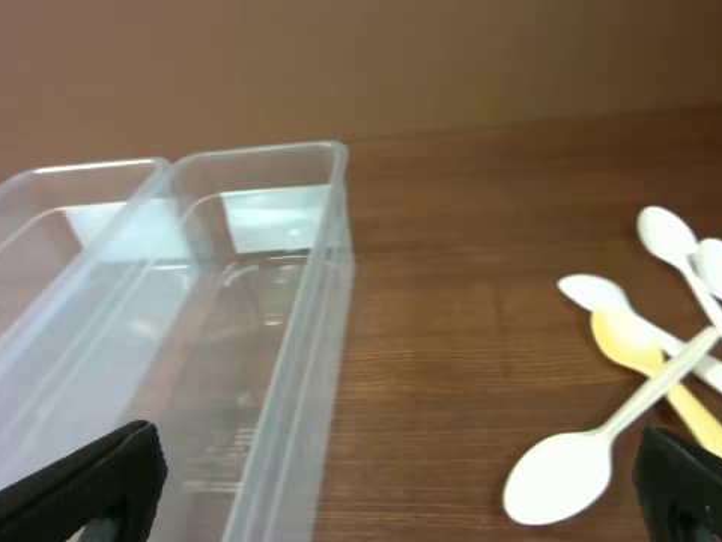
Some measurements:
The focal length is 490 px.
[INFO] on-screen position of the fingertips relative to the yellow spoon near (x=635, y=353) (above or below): below
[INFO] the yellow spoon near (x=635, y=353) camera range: 29 centimeters
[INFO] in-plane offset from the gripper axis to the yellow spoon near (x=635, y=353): 14 centimeters to the right, 9 centimeters down
